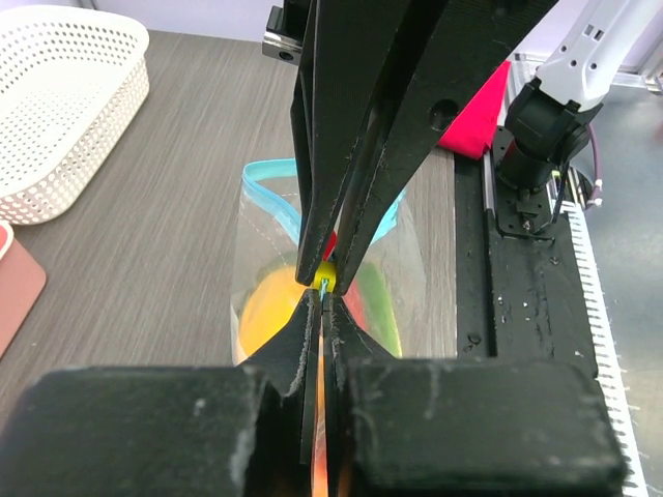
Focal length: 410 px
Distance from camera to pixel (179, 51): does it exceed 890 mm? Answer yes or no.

no

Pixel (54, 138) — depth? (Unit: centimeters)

about 56.6 cm

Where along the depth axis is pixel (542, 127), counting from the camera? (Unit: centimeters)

about 44.3 cm

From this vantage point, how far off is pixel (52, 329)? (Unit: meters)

about 0.424 m

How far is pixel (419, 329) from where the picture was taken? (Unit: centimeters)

about 43.8 cm

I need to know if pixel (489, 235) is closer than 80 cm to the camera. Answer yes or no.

yes

